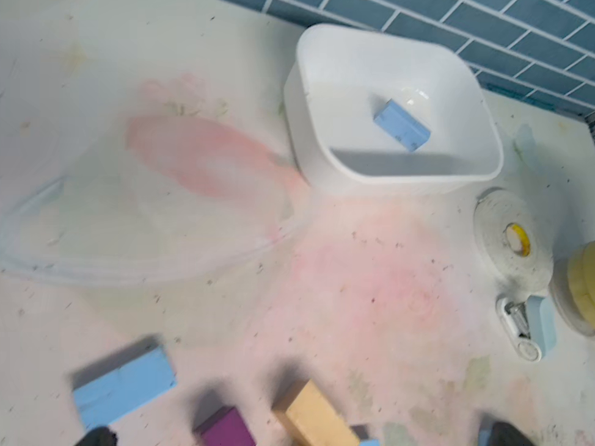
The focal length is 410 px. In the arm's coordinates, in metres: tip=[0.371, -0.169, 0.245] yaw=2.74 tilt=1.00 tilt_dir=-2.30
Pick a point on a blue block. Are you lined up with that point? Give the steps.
Blue block: at (140, 380)
Spot straight below the gripper: (151, 417)
Offset right in the picture ≈ -0.013 m
Offset up in the picture ≈ 0.022 m
Picture right, in the arm's axes = (cos(yaw), sin(yaw)) = (cos(2.74), sin(2.74)) = (-0.920, 0.391)
Picture up, in the arm's axes = (-sin(yaw), cos(yaw)) = (-0.391, -0.920)
Move = offset right · picture right + offset up · picture up = -0.013 · (-0.920, 0.391) + 0.022 · (-0.391, -0.920) = (0.003, -0.025) m
New position = tip + move = (0.371, -0.169) + (0.003, -0.025) = (0.374, -0.194) m
Length of the move = √(0.003² + (-0.025)²) = 0.025 m
Lined up (within 0.02 m)? 0.025 ≥ 0.02, so no
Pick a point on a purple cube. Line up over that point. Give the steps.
Purple cube: at (225, 438)
Spot straight below the gripper: (151, 417)
Offset right in the picture ≈ 0.045 m
Offset up in the picture ≈ -0.012 m
Picture right, in the arm's axes = (cos(yaw), sin(yaw)) = (cos(2.74), sin(2.74)) = (-0.920, 0.391)
Picture up, in the arm's axes = (-sin(yaw), cos(yaw)) = (-0.391, -0.920)
Move = offset right · picture right + offset up · picture up = 0.045 · (-0.920, 0.391) + (-0.012) · (-0.391, -0.920) = (-0.037, 0.029) m
New position = tip + move = (0.371, -0.169) + (-0.037, 0.029) = (0.334, -0.140) m
Length of the move = √((-0.037)² + 0.029²) = 0.047 m
Lined up already (within 0.02 m)? 0.047 ≥ 0.02, so no
